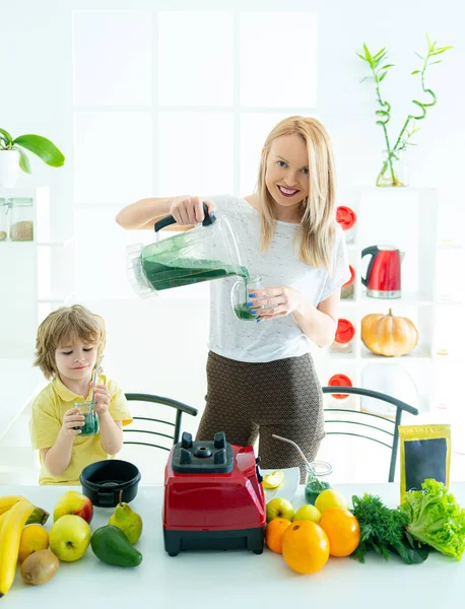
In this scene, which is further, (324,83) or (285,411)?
(324,83)

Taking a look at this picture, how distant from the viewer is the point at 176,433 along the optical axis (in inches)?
88.8

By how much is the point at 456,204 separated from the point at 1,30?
2.23 metres

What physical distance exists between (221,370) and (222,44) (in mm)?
2125

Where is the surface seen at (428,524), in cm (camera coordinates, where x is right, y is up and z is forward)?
(36, -40, 146)

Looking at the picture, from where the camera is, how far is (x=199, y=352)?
3.86 meters

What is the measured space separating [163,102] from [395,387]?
1693 mm

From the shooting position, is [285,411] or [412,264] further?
[412,264]

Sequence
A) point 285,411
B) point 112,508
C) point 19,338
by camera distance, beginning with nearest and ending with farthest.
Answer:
point 112,508 < point 285,411 < point 19,338

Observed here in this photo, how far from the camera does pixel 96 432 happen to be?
1895mm

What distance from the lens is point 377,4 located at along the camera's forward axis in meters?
3.57

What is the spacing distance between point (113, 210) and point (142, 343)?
0.66 metres

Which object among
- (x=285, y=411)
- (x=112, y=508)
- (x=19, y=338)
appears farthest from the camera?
(x=19, y=338)

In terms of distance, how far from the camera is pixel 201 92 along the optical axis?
147 inches

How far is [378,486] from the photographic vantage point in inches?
70.2

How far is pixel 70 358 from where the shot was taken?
2020 millimetres

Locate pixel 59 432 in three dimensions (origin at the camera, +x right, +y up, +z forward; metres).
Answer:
(-0.43, -0.32, 1.97)

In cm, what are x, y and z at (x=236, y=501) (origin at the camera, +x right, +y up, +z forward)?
(1, -36, 145)

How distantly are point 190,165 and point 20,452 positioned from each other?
61.4 inches

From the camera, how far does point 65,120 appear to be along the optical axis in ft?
11.9

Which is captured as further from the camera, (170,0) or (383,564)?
(170,0)

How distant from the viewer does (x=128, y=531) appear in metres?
1.50

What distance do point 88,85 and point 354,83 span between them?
1.24 meters
